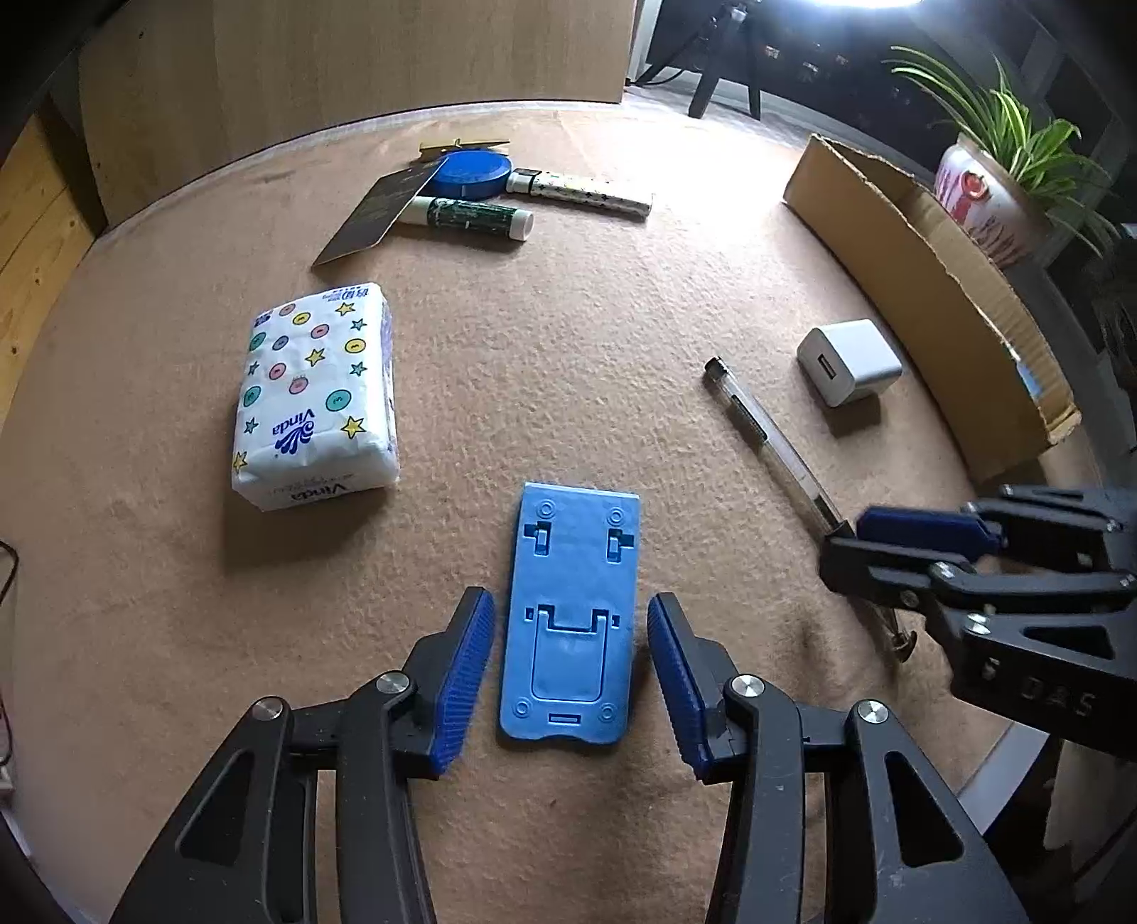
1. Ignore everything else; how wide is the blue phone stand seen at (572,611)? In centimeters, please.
Approximately 3.7 centimeters.
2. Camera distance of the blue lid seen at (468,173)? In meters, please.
Close to 0.196 meters.
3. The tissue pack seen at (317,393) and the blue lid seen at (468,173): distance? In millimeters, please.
Best guess: 169 millimeters.
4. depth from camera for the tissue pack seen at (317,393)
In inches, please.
I'd say 4.5 inches.
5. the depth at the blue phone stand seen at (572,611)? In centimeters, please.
The blue phone stand seen at (572,611) sits about 12.3 centimeters away.
